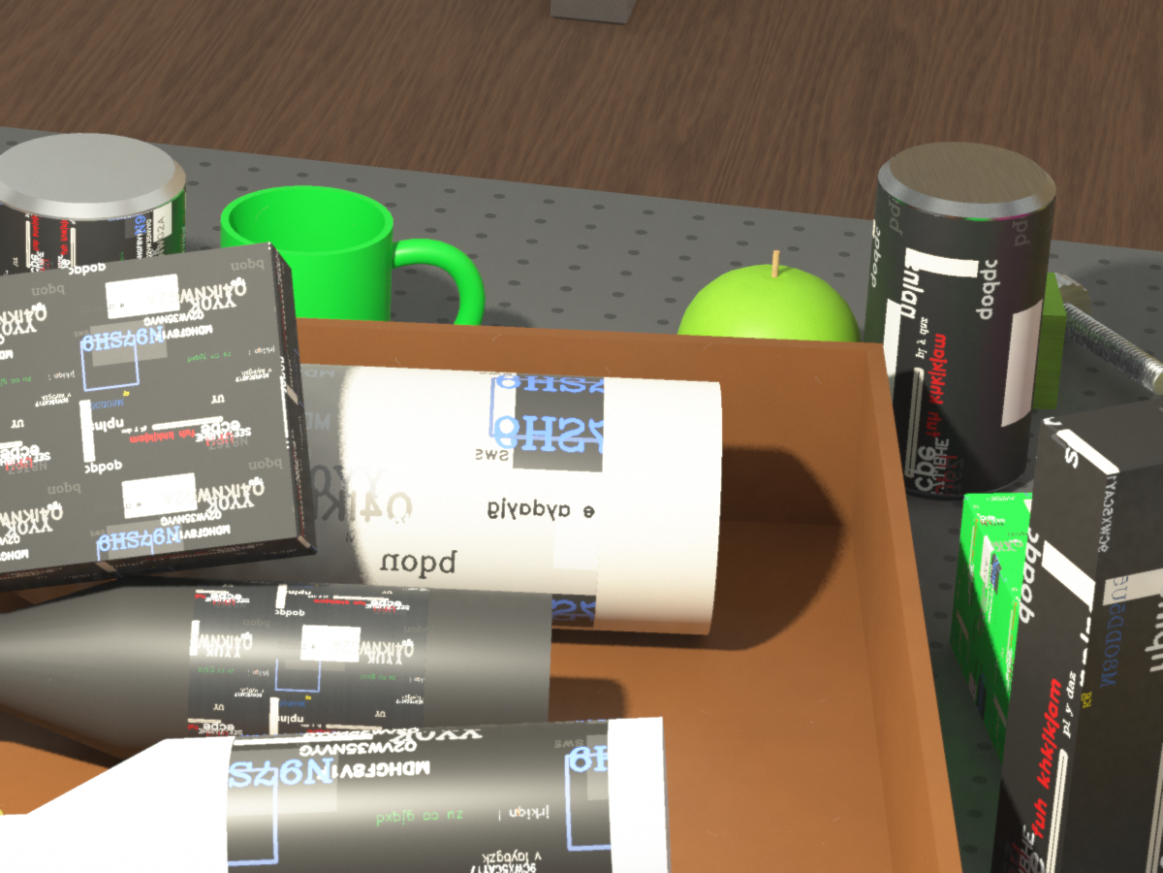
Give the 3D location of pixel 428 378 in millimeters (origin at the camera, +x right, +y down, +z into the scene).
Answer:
(-52, -20, 1402)

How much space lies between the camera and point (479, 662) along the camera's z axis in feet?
4.28

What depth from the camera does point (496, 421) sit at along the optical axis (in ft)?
4.54

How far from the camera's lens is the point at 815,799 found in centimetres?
133.6

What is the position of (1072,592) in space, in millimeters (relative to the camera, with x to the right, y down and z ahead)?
(147, 47, 1221)

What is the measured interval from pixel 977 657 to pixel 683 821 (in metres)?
0.14

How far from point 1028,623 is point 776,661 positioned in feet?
0.60

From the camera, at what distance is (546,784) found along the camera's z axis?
1.13 m

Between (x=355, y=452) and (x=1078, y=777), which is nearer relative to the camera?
(x=1078, y=777)

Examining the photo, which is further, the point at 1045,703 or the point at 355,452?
the point at 355,452

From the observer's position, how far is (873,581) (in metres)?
1.41

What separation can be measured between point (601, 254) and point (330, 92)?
190.7 centimetres

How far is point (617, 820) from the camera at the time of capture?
1125mm

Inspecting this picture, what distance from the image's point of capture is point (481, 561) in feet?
4.53

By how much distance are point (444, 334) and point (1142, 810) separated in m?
0.34

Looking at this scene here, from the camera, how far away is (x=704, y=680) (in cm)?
140.2
